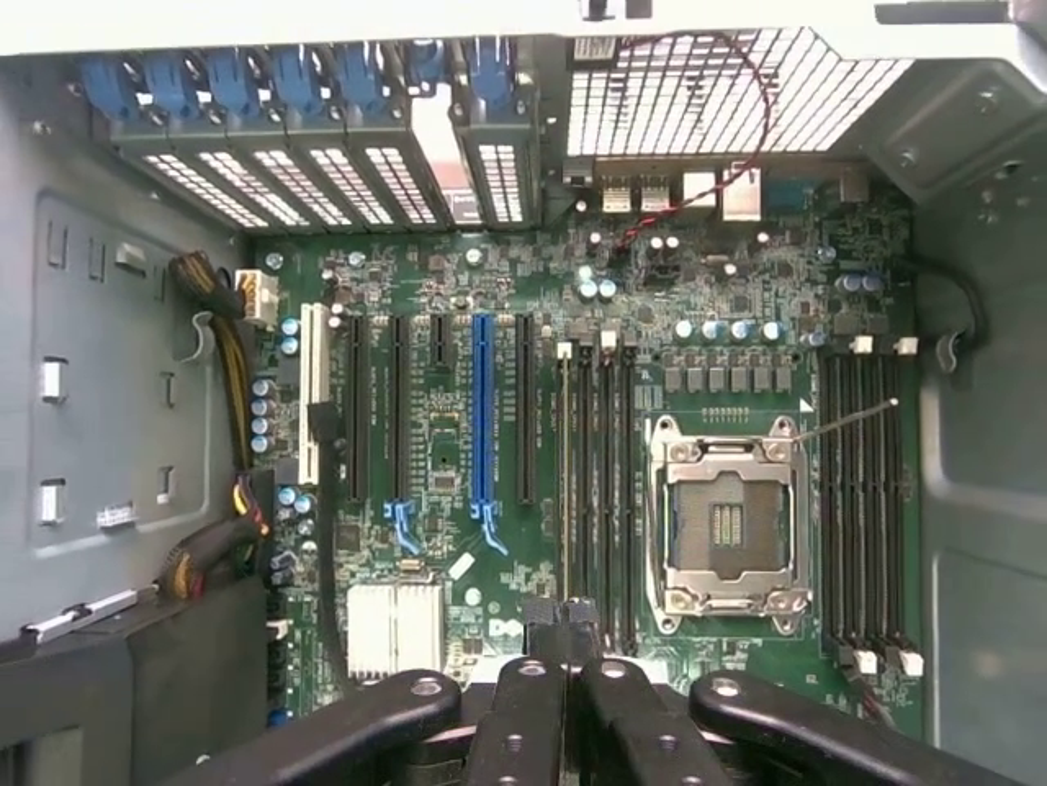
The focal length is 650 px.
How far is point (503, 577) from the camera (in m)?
0.309
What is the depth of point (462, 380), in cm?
31.5
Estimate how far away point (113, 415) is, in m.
0.228
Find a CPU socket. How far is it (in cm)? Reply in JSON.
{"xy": [725, 516], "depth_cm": 30.3}
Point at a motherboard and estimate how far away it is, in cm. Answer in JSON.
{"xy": [579, 410], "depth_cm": 30.9}
